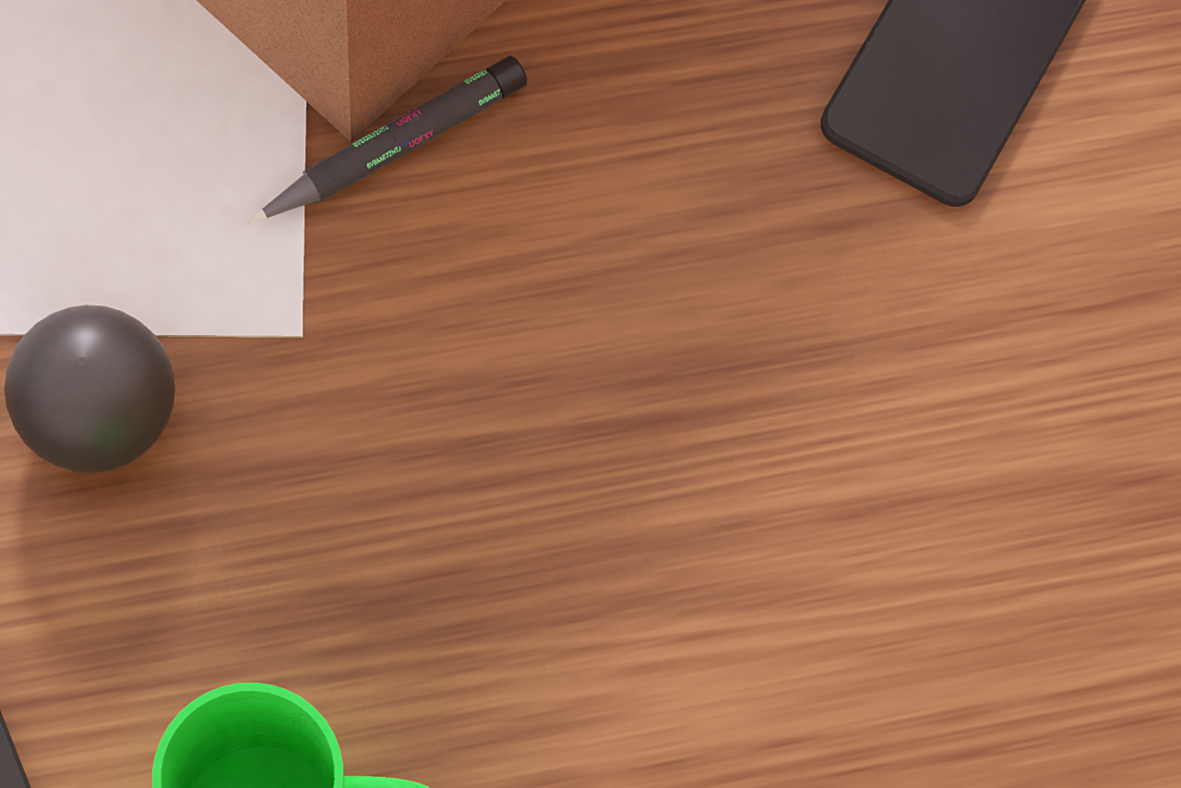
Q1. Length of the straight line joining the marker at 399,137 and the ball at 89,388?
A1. Estimated: 181 millimetres.

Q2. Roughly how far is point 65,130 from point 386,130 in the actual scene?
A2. They're about 135 millimetres apart.

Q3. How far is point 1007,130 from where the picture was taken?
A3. Its depth is about 1211 millimetres.

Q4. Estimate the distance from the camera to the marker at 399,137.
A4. That's 1182 millimetres.

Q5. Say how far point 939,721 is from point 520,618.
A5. Roughly 174 millimetres.

